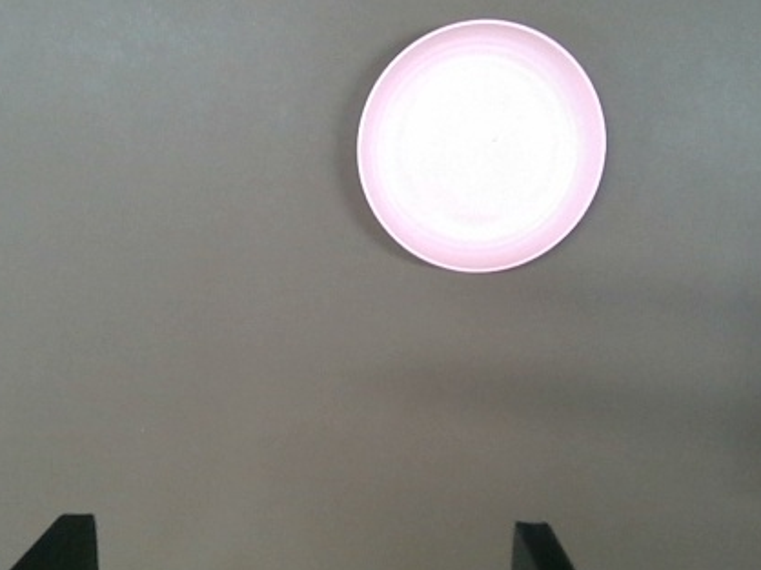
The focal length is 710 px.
Width-wise, the pink plate comes in at 19.6 centimeters.
